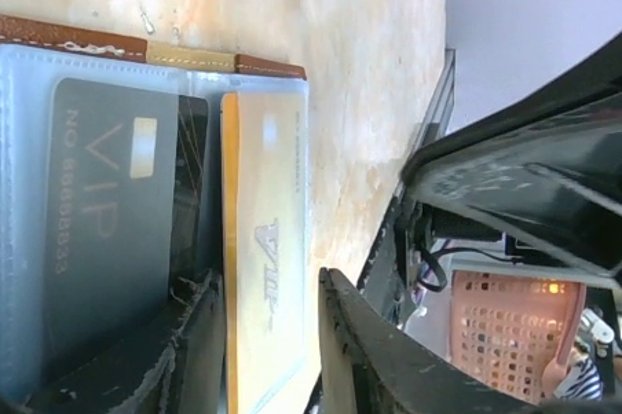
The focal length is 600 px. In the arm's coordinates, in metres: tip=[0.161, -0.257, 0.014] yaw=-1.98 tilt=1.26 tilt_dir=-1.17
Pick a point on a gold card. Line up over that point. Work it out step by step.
Gold card: pixel (262, 127)
Where the gripper would land: (254, 277)
Offset right in the image ≈ 0.005 m
Offset up in the image ≈ 0.038 m
Image right, in the arm's axes = (cos(yaw), sin(yaw)) = (cos(-1.98), sin(-1.98)) = (-0.398, -0.917)
Image up, in the arm's axes = (-sin(yaw), cos(yaw)) = (0.917, -0.398)
Move = offset right × image right + offset up × image up = 0.005 × (-0.398, -0.917) + 0.038 × (0.917, -0.398) = (0.033, -0.020) m
Goal = tip + move = (0.161, -0.257) + (0.033, -0.020) = (0.194, -0.277) m
Distance to move = √(0.033² + (-0.020)²) = 0.039 m
Lined up to begin with (within 0.02 m)? 0.039 ≥ 0.02, so no
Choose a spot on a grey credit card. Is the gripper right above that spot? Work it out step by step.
Grey credit card: pixel (128, 136)
Where the gripper would land: (254, 277)
Offset right in the image ≈ -0.051 m
Offset up in the image ≈ 0.035 m
Image right, in the arm's axes = (cos(yaw), sin(yaw)) = (cos(-1.98), sin(-1.98)) = (-0.398, -0.917)
Image up, in the arm's axes = (-sin(yaw), cos(yaw)) = (0.917, -0.398)
Move = offset right × image right + offset up × image up = -0.051 × (-0.398, -0.917) + 0.035 × (0.917, -0.398) = (0.052, 0.033) m
Goal = tip + move = (0.161, -0.257) + (0.052, 0.033) = (0.213, -0.224) m
Distance to move = √(0.052² + 0.033²) = 0.062 m
Lined up (within 0.02 m)? 0.062 ≥ 0.02, so no
